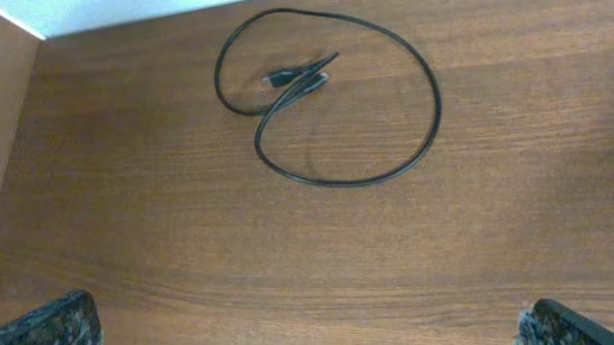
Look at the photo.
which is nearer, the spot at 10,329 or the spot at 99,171 It's the spot at 10,329.
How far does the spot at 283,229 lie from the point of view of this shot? Close to 51.7 cm.
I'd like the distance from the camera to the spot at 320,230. 50.1 cm.
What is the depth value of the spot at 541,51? The depth is 46.8 cm.
